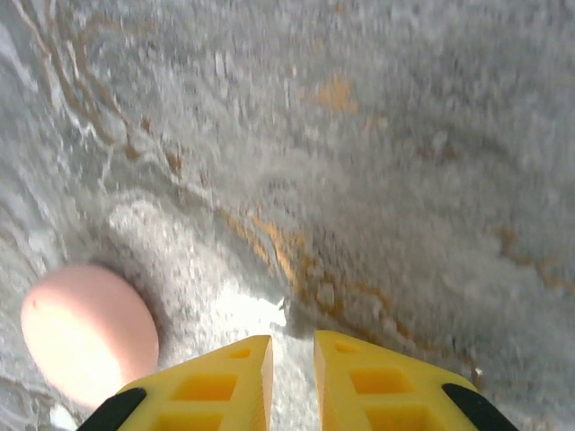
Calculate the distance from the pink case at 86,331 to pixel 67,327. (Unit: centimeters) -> Around 0.7 cm.
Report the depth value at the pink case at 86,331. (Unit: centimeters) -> About 10.0 cm.
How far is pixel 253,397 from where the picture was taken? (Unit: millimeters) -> Around 61 mm.
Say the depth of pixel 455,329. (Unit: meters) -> Close to 0.082 m.
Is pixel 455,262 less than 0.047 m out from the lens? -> no
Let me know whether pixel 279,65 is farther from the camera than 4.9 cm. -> yes
